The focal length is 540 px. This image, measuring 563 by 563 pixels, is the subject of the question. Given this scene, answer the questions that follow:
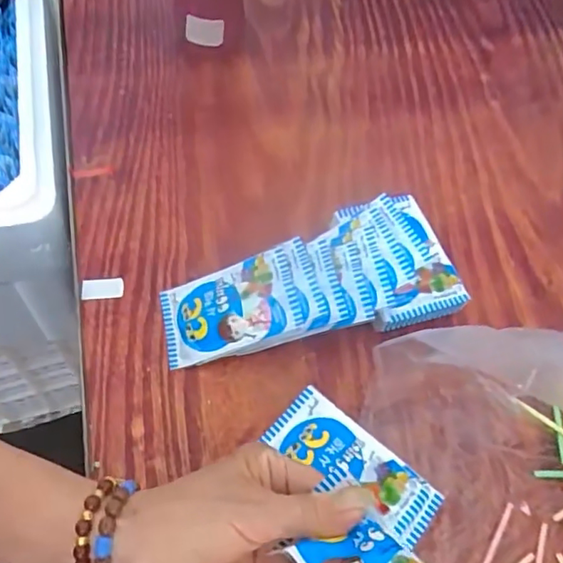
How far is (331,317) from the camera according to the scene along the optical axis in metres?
0.388

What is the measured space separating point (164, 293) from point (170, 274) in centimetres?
1.9

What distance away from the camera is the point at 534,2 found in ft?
2.138

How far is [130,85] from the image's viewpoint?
53.7 centimetres

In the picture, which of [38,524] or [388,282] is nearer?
[38,524]

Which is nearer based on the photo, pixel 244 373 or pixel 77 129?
pixel 244 373

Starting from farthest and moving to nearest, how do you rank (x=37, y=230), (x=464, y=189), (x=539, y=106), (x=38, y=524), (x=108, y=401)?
(x=539, y=106) → (x=464, y=189) → (x=37, y=230) → (x=108, y=401) → (x=38, y=524)

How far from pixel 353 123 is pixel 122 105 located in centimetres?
22.2

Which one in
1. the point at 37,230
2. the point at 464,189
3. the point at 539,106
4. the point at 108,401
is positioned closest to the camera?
the point at 108,401

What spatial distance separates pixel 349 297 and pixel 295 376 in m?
0.070

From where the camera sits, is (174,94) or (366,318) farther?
(174,94)

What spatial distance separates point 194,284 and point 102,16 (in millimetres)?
362

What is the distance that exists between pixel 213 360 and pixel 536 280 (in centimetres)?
27.7

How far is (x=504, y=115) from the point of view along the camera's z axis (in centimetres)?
56.3

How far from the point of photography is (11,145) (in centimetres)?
46.7

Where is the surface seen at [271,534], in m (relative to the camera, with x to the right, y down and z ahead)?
(-0.005, 0.121, 0.254)

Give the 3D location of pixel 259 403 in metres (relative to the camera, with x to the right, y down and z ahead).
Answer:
(-0.016, 0.087, 0.381)

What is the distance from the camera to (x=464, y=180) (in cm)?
50.5

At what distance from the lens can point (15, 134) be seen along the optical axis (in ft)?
1.554

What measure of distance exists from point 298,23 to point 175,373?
410mm

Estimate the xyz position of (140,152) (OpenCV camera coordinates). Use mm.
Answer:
(-129, -118, 492)

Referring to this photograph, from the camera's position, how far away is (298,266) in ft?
1.314

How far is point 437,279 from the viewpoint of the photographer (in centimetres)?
42.6
